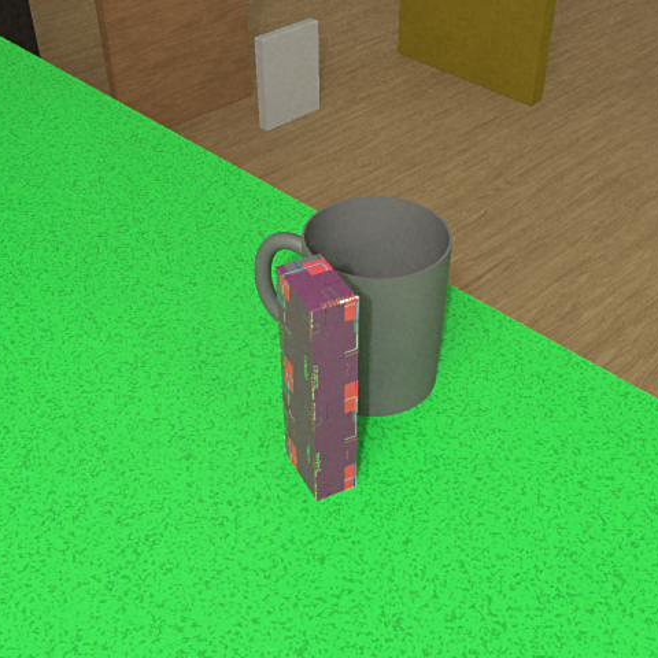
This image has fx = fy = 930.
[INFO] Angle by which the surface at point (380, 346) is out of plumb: 1°
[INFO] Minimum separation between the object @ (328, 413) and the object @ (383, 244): 1 inch
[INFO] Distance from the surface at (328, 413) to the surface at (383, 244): 5 inches
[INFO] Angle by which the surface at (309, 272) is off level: 0°
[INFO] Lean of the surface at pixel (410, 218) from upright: 1°
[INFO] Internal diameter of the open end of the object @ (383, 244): 3 inches
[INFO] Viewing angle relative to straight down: 51°
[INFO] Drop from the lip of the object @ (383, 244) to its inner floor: 4 inches
